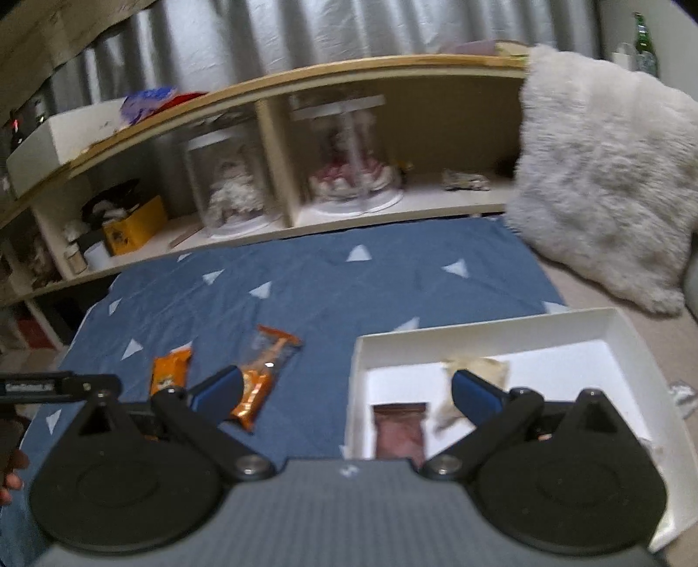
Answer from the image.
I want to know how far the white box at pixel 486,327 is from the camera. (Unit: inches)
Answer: Roughly 12.6in.
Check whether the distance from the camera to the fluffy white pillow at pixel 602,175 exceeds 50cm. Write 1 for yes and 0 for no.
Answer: 0
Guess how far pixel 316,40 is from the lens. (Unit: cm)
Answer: Roughly 61.5cm.
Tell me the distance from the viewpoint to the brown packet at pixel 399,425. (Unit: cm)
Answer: Roughly 28.3cm.
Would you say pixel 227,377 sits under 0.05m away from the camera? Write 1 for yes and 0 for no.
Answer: 0
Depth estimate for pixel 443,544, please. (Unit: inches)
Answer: Roughly 1.4in.
